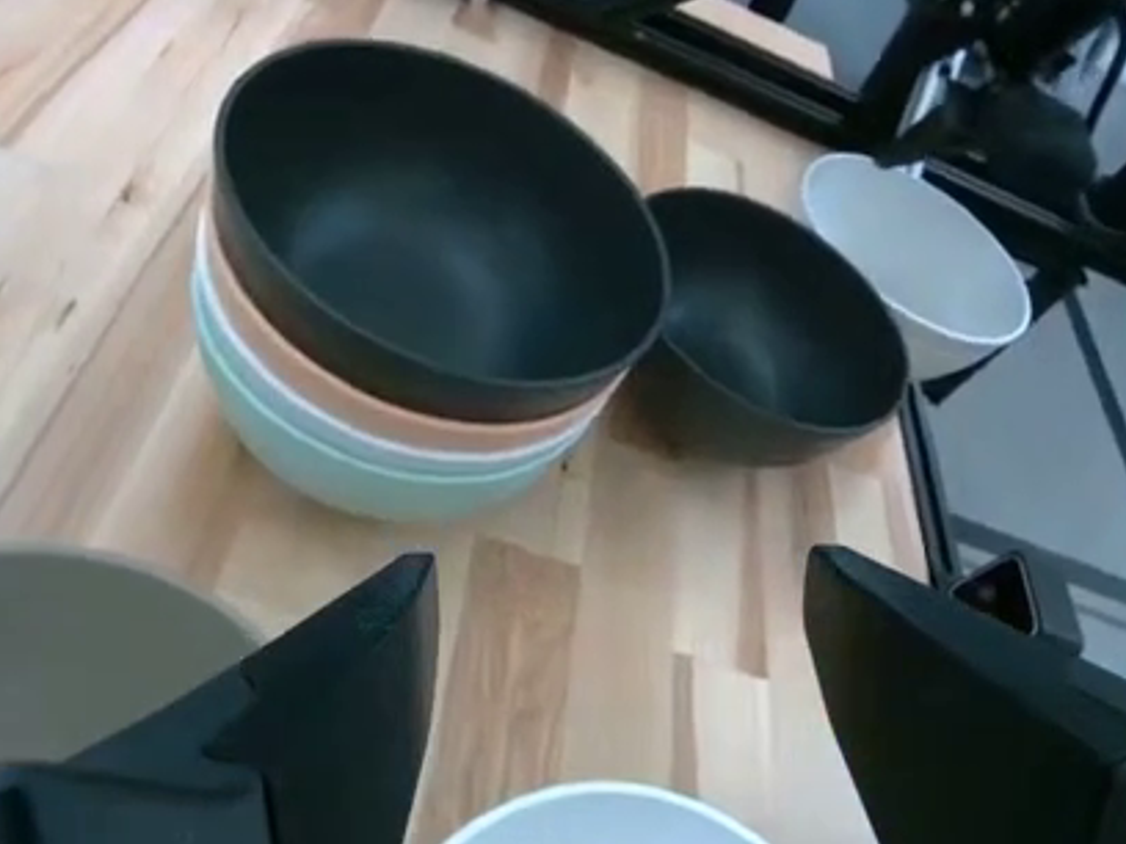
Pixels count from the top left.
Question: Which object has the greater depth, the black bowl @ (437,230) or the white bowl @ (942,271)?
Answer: white bowl

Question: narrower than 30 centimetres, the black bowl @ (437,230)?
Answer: yep

